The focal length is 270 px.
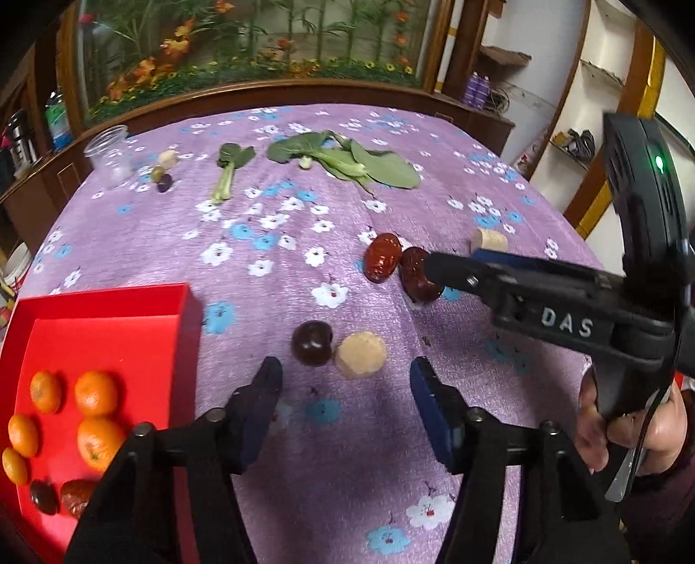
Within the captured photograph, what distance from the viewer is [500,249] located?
0.225 metres

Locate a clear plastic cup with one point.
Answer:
[108, 152]

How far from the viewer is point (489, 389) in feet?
0.538

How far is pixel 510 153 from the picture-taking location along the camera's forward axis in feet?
4.283

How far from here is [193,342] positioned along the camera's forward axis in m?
0.150

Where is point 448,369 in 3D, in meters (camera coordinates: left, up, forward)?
(-0.071, -0.054, 0.172)

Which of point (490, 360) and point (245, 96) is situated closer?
point (490, 360)

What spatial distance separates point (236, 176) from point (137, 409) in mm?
278

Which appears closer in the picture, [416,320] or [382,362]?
[382,362]

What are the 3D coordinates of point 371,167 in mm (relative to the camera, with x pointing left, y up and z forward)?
(-32, 161, 316)

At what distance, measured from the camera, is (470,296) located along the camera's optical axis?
21.6 centimetres

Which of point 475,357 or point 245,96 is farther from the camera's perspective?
point 245,96

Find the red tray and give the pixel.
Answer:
(108, 299)

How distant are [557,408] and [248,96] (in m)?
1.328

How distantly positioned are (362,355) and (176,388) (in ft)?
0.356

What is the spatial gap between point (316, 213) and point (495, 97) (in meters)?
1.661

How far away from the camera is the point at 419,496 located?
117mm

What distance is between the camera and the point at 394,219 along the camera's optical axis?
0.872 ft

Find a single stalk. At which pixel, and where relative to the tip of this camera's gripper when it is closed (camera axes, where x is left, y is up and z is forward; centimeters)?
[226,173], offset (14.7, 18.0, 15.0)

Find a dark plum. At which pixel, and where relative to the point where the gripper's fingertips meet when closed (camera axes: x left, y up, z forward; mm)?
[312, 342], offset (20, 5, 23)

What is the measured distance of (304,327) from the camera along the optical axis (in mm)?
159
